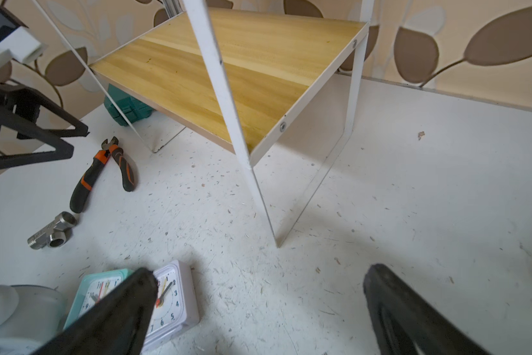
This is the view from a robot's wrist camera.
If they were matching objects, which would take up more pixels in this wrist-camera shot, the dial seen at (168, 305) or the pliers seen at (110, 150)?
The dial

If the pliers seen at (110, 150) and the dial seen at (168, 305) swapped places, would the pliers seen at (110, 150) look bigger to the camera afterward?
Yes

